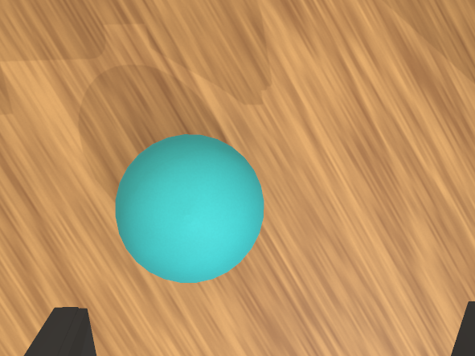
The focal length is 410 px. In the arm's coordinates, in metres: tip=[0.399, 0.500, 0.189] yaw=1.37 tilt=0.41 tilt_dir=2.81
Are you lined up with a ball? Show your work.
Ball: at (189, 208)
Going straight down, the gripper lands at: (242, 245)
Error right in the picture ≈ -0.026 m
Error up in the picture ≈ 0.029 m
Picture right, in the arm's axes = (cos(yaw), sin(yaw)) = (cos(1.37), sin(1.37)) = (0.199, 0.980)
Picture up, in the arm's axes = (-sin(yaw), cos(yaw)) = (-0.980, 0.199)
Move = error right × picture right + error up × picture up = -0.026 × (0.199, 0.980) + 0.029 × (-0.980, 0.199) = (-0.034, -0.020) m
Goal = tip + move = (0.399, 0.500) + (-0.034, -0.020) = (0.365, 0.480) m
Distance to move = √((-0.034)² + (-0.020)²) = 0.039 m
Lined up (within 0.02 m)? 0.039 ≥ 0.02, so no
